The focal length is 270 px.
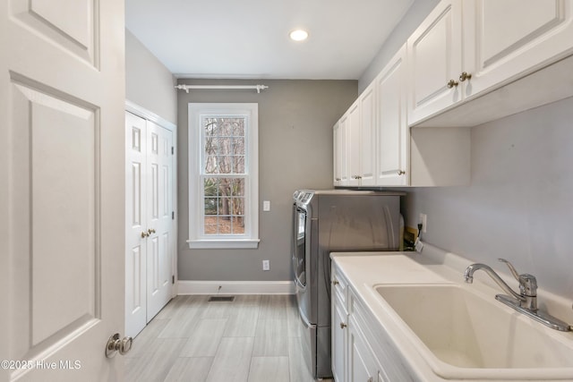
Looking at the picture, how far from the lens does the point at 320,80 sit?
3236 mm

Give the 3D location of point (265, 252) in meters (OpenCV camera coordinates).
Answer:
(-0.26, 0.75, 3.24)

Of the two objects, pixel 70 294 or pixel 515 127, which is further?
pixel 515 127

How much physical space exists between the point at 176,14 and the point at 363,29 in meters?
1.50

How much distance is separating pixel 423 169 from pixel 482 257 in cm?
53

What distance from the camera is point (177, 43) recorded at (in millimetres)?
2455

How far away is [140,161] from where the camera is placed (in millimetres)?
2438

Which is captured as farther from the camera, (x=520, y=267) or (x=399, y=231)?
(x=399, y=231)

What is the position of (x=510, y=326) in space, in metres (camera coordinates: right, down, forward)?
(0.82, 0.50, 0.98)

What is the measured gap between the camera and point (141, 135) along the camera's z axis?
2.46 meters

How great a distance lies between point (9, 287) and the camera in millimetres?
516

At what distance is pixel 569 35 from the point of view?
59 centimetres

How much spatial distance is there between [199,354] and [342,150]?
2.24 m

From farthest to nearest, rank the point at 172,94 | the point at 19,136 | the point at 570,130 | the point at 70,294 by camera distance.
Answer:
the point at 172,94 > the point at 570,130 > the point at 70,294 > the point at 19,136

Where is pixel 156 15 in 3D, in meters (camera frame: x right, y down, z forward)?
(-1.01, -1.36, 2.06)

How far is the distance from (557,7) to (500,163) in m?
0.76

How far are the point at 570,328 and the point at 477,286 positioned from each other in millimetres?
400

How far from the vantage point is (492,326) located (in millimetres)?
1060

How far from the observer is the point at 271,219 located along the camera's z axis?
10.6ft

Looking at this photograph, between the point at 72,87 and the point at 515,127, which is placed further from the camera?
the point at 515,127

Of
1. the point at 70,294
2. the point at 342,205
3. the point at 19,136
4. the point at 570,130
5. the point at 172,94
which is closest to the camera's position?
the point at 19,136

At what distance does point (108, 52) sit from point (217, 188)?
2.55 meters

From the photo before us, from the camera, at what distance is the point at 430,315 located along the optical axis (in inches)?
49.8
